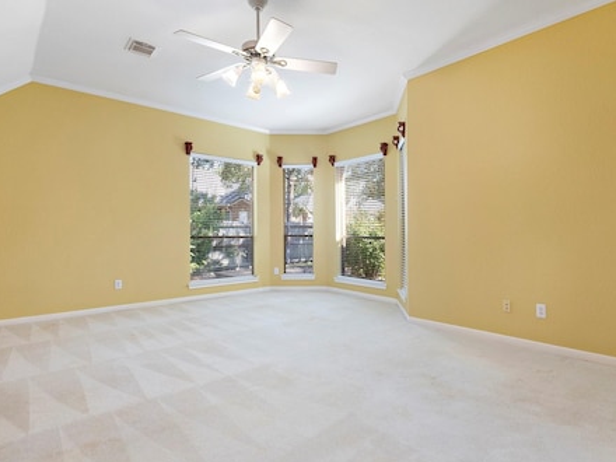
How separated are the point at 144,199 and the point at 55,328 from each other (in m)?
1.87

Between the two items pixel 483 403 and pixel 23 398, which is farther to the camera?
pixel 23 398

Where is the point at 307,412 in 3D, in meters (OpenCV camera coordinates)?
(0.01, 1.08, 2.17)

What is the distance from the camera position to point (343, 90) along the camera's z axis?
14.9 feet

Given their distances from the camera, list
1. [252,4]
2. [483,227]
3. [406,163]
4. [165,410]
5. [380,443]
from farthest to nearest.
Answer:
[406,163], [483,227], [252,4], [165,410], [380,443]

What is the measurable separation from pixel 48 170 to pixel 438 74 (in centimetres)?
466

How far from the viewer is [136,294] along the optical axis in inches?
206

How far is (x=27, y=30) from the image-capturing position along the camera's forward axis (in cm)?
344

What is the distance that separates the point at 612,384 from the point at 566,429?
2.80 ft

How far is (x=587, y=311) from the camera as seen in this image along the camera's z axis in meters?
2.68

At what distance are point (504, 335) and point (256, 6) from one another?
3556mm

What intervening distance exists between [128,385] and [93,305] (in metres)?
2.63

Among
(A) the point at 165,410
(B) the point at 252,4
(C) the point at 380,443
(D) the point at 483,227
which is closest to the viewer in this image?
(C) the point at 380,443

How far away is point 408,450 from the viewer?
173cm

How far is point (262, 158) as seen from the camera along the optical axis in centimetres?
639

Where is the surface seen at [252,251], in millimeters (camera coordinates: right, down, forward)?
(-883, 345, 6316)

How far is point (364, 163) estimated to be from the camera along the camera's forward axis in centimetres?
575

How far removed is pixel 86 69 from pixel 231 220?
2708mm

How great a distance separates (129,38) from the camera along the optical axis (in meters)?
3.59

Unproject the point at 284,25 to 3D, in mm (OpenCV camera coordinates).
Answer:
(-136, -1415, 2525)

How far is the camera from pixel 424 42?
3.38 meters

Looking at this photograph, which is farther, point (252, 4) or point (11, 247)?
point (11, 247)

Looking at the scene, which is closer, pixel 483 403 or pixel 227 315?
pixel 483 403
